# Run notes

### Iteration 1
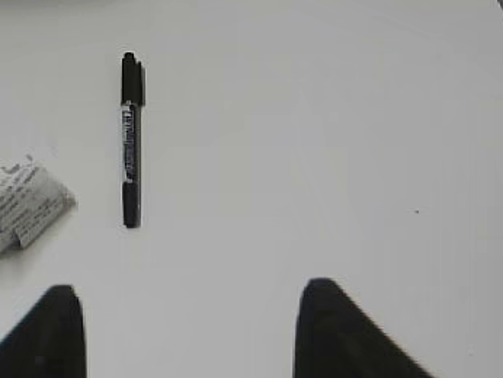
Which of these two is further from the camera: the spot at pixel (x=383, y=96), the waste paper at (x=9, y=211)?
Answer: spot at pixel (x=383, y=96)
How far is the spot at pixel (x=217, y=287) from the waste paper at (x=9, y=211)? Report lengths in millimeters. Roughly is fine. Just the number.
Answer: 117
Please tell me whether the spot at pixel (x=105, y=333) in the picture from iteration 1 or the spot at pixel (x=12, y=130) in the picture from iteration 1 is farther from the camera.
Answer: spot at pixel (x=12, y=130) in the picture from iteration 1
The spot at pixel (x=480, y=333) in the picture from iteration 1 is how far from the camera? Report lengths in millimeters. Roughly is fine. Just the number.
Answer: 374

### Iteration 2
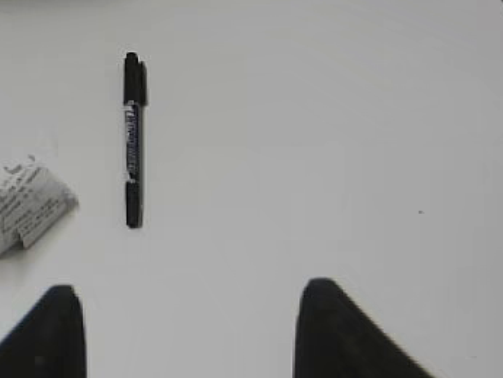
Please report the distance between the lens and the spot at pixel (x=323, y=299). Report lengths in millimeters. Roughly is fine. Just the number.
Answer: 111
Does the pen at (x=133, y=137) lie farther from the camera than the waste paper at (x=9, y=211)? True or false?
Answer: True

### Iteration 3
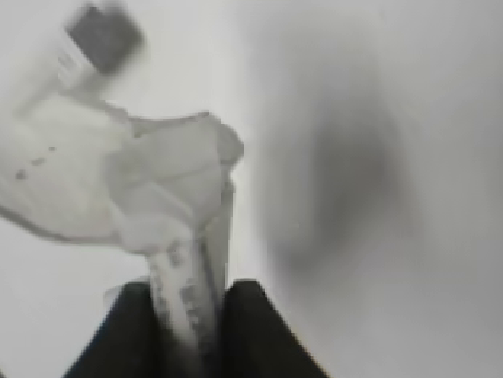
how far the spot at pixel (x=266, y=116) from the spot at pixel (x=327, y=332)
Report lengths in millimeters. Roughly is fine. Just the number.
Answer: 63
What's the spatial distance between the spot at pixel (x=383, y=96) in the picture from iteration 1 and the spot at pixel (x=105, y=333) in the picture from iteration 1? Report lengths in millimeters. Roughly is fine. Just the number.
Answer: 238
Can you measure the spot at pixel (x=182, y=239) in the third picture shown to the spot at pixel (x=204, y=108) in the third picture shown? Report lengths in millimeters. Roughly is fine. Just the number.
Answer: 93
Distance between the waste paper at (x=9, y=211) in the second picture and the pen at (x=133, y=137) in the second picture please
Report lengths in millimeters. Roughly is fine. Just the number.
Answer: 96
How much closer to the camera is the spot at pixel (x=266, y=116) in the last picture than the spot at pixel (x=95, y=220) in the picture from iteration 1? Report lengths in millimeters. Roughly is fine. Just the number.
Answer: 217
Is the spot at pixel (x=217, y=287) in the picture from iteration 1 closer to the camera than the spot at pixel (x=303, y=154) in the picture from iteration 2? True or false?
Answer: True
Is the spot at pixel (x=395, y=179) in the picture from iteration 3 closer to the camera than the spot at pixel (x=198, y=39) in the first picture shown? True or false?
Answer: True
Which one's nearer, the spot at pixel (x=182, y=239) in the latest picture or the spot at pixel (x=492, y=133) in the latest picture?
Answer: spot at pixel (x=182, y=239) in the latest picture
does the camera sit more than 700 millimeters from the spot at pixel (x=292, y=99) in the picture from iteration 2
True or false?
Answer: False
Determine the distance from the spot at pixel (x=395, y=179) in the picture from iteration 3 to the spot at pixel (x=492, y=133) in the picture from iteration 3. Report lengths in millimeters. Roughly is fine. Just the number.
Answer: 25
